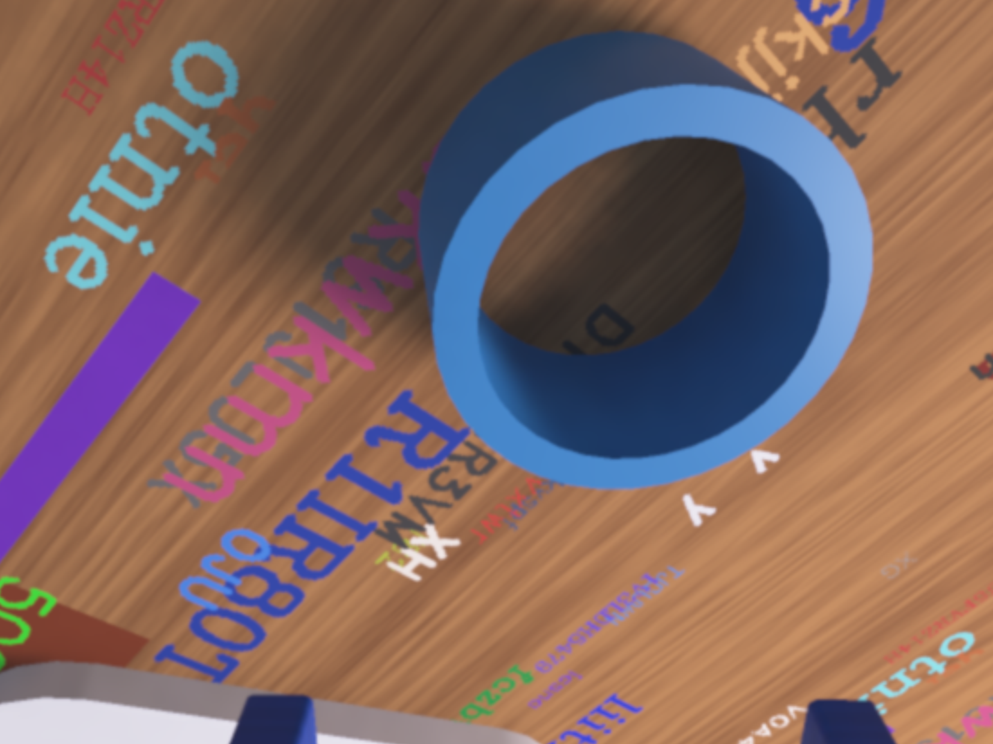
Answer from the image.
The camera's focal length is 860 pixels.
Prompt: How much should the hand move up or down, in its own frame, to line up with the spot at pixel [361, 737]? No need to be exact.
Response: down: 5 inches

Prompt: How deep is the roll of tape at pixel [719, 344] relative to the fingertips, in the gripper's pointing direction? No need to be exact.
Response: roughly 4 inches

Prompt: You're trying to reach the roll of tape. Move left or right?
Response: right

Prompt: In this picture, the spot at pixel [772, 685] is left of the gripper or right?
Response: right

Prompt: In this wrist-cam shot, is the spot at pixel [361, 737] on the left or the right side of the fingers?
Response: left

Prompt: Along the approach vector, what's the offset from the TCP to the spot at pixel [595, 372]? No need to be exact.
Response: roughly 4 inches

